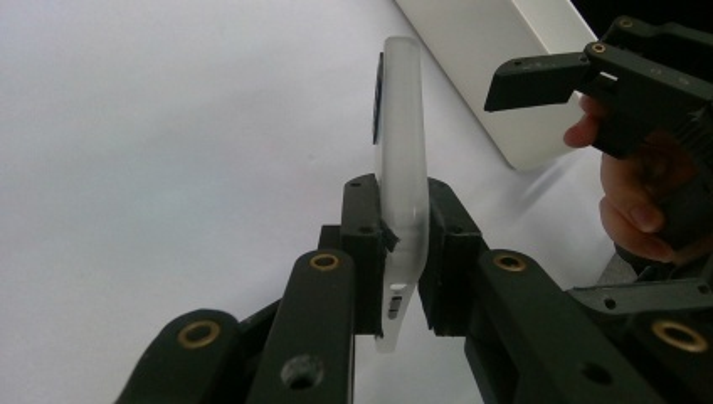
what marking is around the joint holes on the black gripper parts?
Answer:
brass-coloured rings
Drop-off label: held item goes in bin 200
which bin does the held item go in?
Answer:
bin 200
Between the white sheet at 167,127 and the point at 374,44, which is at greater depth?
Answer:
point at 374,44
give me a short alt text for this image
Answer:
Black gripper holding a slim white item edge-on over a white surface, with a hand on a second gripper at right.
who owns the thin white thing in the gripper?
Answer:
Can't tell who owns it from a photo.
